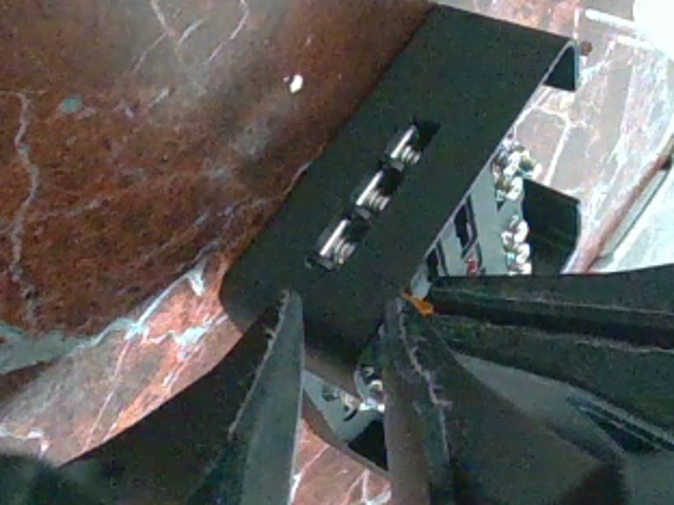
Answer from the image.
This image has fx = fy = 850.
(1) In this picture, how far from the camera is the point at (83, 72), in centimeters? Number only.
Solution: 11.5
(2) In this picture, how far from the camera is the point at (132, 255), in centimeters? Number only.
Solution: 13.9
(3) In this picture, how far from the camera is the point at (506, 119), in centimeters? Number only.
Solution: 16.4
